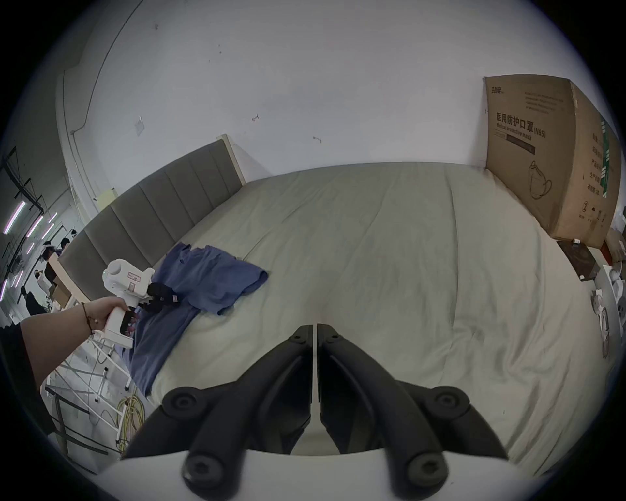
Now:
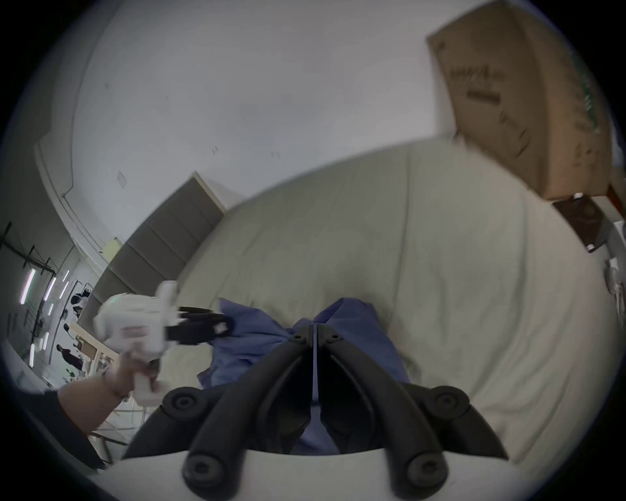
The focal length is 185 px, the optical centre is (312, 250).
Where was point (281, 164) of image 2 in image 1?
[319, 151]
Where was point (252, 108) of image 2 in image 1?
[308, 90]
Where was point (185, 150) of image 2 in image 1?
[221, 111]
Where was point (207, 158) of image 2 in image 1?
[243, 124]
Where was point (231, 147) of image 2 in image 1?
[273, 120]
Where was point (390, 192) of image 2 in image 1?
[437, 199]
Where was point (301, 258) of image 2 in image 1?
[361, 234]
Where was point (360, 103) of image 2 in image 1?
[411, 117]
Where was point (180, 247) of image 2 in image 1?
[193, 206]
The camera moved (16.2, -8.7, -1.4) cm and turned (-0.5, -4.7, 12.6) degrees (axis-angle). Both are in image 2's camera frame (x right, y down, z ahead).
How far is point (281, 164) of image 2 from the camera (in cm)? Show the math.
Same point in image 1: (319, 151)
Lens distortion: too large to triangulate
Depth ≈ 95.1 cm
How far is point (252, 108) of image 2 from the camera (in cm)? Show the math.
Same point in image 1: (308, 90)
Lens distortion: too large to triangulate
Depth ≈ 72.5 cm
